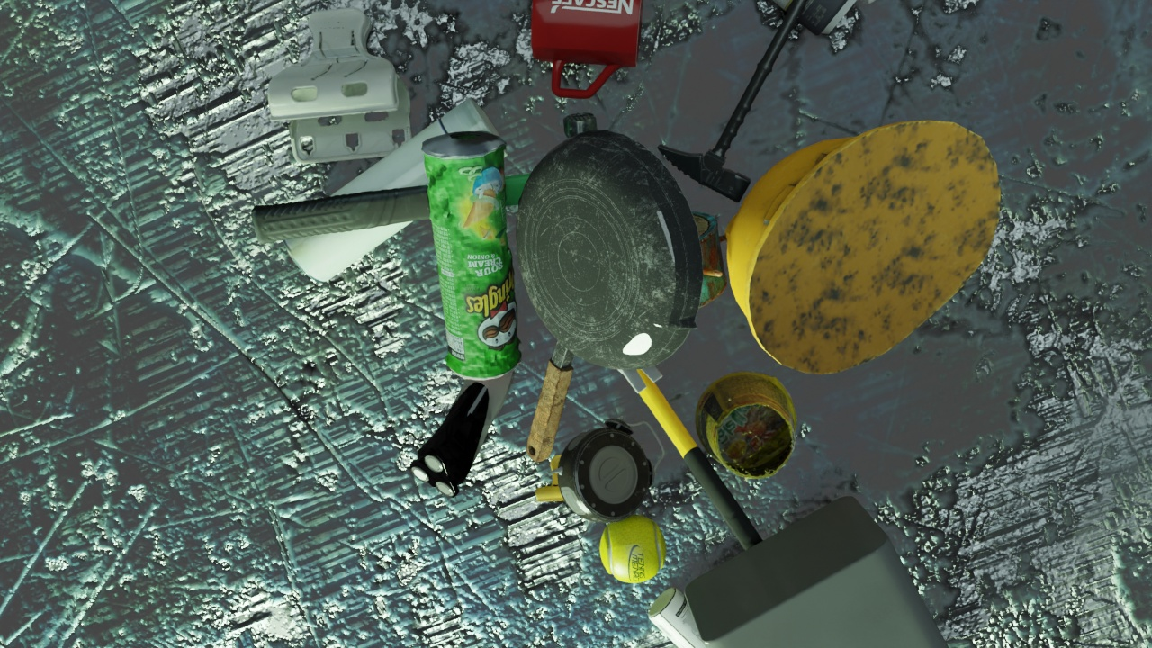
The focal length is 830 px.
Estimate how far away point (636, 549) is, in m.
0.781
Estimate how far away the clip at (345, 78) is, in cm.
79.7
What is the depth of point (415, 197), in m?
0.752
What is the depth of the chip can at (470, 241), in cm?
74.6
